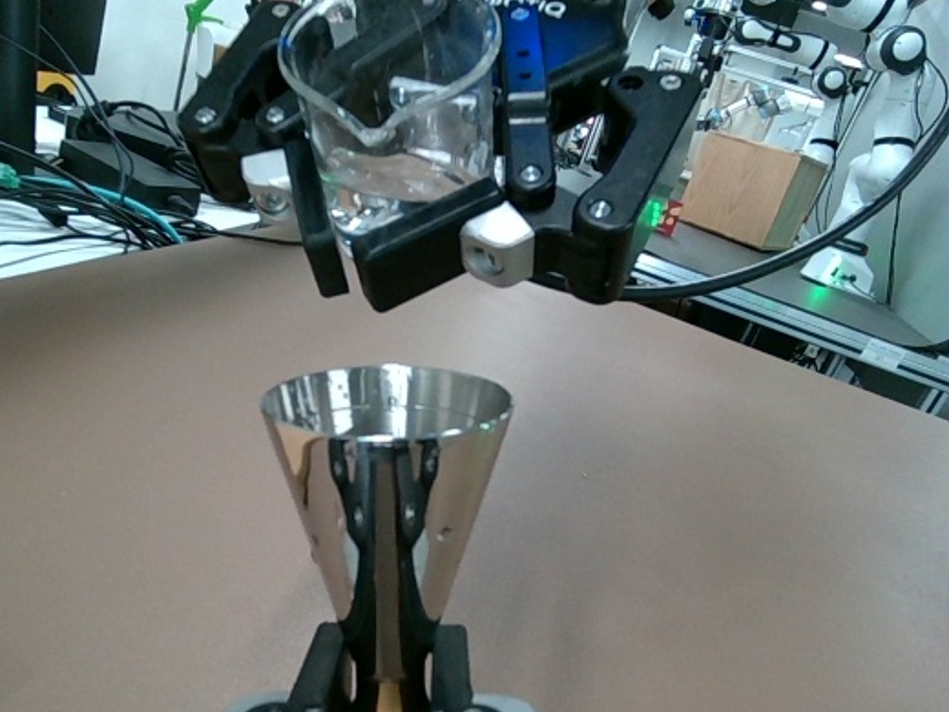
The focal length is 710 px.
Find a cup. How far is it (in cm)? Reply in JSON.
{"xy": [385, 61], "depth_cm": 17.3}
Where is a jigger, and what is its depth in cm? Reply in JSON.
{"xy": [385, 450], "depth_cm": 11.3}
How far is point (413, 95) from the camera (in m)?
0.17
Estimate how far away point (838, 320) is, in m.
1.69
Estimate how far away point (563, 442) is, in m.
0.59
